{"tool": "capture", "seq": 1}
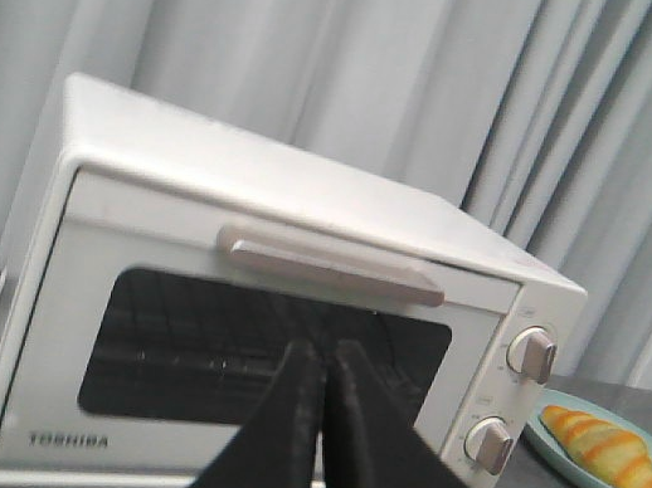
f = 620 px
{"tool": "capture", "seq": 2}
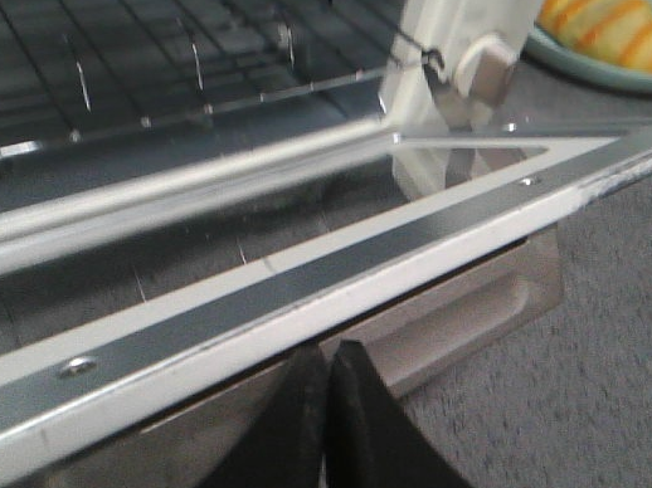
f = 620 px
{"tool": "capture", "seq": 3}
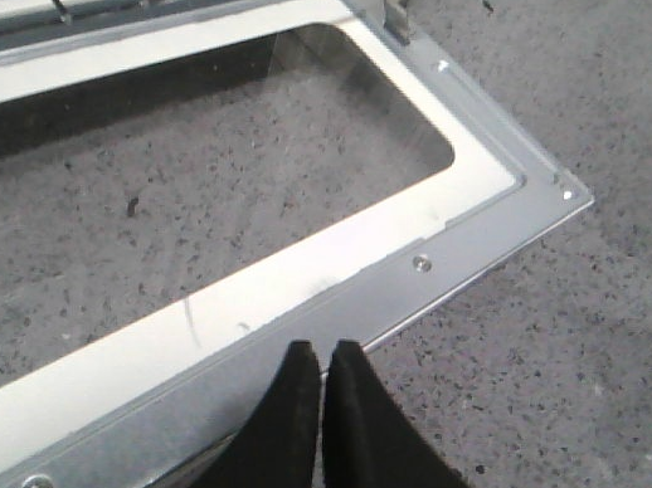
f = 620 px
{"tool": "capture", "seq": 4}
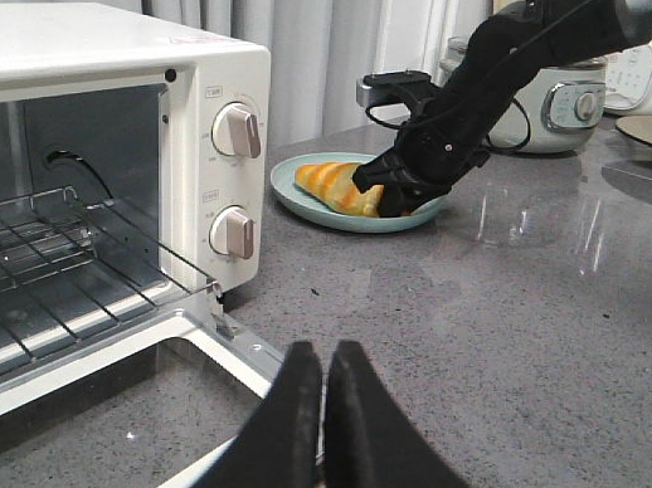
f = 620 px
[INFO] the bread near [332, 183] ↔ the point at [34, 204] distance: 29.3 cm.
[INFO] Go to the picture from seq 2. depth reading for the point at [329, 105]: 33.2 cm.
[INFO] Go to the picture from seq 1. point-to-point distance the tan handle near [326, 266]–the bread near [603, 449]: 44.6 cm.
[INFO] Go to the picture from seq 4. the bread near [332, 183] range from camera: 66.5 cm.
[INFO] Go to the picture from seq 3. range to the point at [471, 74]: 31.6 cm.
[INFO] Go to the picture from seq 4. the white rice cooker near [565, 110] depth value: 84.1 cm.
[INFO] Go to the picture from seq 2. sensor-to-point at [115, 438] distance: 11.4 cm.
